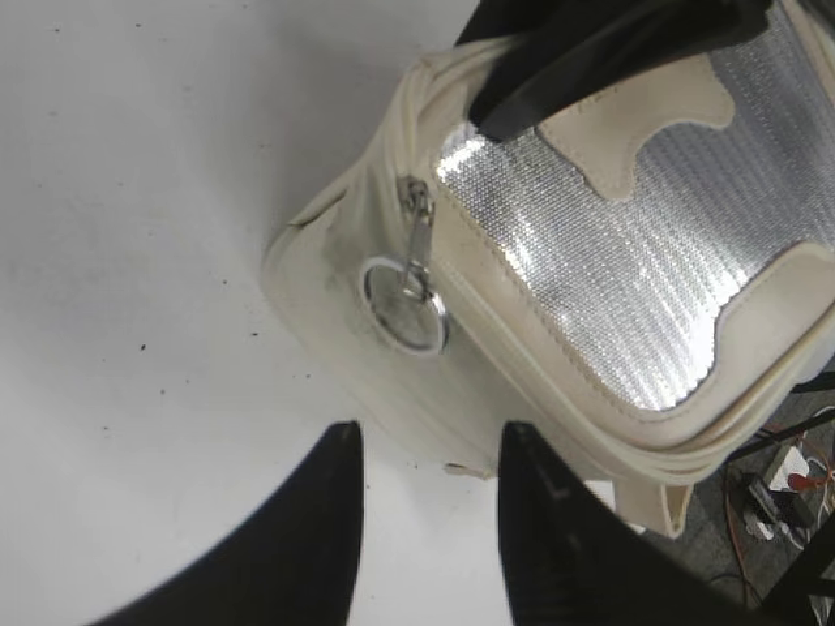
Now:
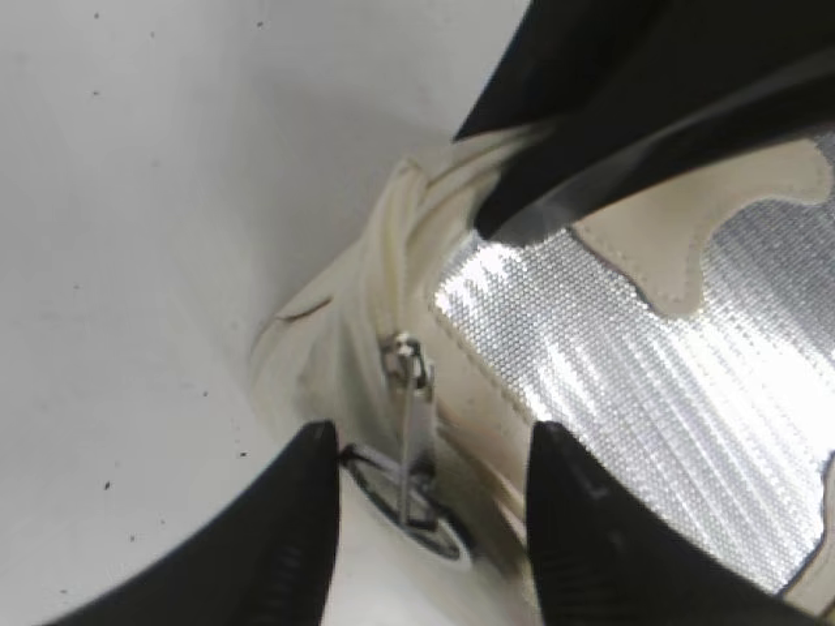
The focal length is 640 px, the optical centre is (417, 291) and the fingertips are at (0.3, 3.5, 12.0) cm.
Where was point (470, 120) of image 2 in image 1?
[466, 36]
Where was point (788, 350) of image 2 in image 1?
[695, 231]
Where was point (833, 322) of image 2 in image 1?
[728, 214]
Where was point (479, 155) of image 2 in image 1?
[472, 56]
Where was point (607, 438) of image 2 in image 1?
[560, 282]
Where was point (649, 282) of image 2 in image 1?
[594, 173]
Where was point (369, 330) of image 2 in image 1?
[391, 172]
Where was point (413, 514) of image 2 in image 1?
[408, 291]
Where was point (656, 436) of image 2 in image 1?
[595, 284]
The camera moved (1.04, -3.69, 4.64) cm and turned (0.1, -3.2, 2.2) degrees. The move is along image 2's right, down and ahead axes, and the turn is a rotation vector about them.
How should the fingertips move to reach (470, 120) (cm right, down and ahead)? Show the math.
In image 1: (466, 36)
Lens distortion: small
Without the rotation = (466, 36) rotated by (-0.1, 3.2, -2.2) degrees = (492, 34)
Shift in y = 34 − 120 = -86 px
Pixels from centre = 34 − 291 = -257 px
Depth = (focal length × move down − pixels from centre × move ahead) ÷ shift = (640 × (-3.69) − (-257) × 4.64) ÷ (-86) = (-2361.6 − (-1192.48)) ÷ (-86) = -1169.12 ÷ (-86) = 13.6 cm
Right of the camera = (x − centre x) × depth ÷ focal length = (470 − 417) × 13.6 ÷ 640 = 1.1 cm
Down from the camera = (y − centre y) × depth ÷ focal length = (120 − 291) × 13.6 ÷ 640 = -3.6 cm
Offset = (right, down, depth) − fingertips = (1.1, -3.6, 13.6) − (0.3, 3.5, 12.0) = (0.8, -7.1, 1.6) cm
Between the fingers? no
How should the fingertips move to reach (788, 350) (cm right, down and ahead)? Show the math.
In image 1: (695, 231)
Lens distortion: small
Without the rotation = (695, 231) rotated by (-0.1, 3.2, -2.2) degrees = (736, 219)
Shift in y = 219 − 350 = -131 px
Pixels from centre = 219 − 291 = -72 px
Depth = (focal length × move down − pixels from centre × move ahead) ÷ shift = (640 × (-3.69) − (-72) × 4.64) ÷ (-131) = (-2361.6 − (-334.08)) ÷ (-131) = -2027.52 ÷ (-131) = 15.5 cm
Right of the camera = (x − centre x) × depth ÷ focal length = (788 − 417) × 15.5 ÷ 640 = 9.0 cm
Down from the camera = (y − centre y) × depth ÷ focal length = (350 − 291) × 15.5 ÷ 640 = 1.4 cm
Offset = (right, down, depth) − fingertips = (9.0, 1.4, 15.5) − (0.3, 3.5, 12.0) = (8.7, -2.1, 3.5) cm
Between the fingers? no
